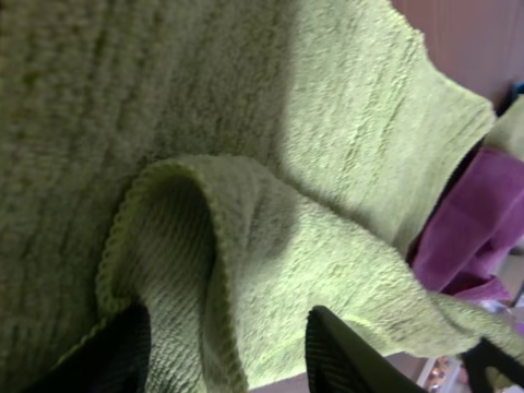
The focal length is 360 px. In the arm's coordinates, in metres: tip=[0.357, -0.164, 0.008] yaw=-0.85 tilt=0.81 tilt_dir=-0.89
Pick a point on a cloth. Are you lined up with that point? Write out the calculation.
Cloth: pixel (495, 205)
Spot straight below the gripper: (220, 322)
Gap right in the image: about 0.320 m
Gap up in the image: about -0.078 m (as if seen from straight overhead; perspective puts the point's pixel above the landing spot)
Image right, in the arm's axes = (cos(yaw), sin(yaw)) = (cos(-0.85), sin(-0.85)) = (0.660, -0.751)
Image up, in the arm's axes = (-sin(yaw), cos(yaw)) = (0.751, 0.660)
Move = gap right * image right + gap up * image up = 0.320 * (0.660, -0.751) + (-0.078) * (0.751, 0.660) = (0.153, -0.292) m
New position = tip + move = (0.357, -0.164) + (0.153, -0.292) = (0.510, -0.456) m
Distance to move = sqrt(0.153^2 + (-0.292)^2) = 0.330 m
Lined up (within 0.02 m)? 0.330 >= 0.02, so no
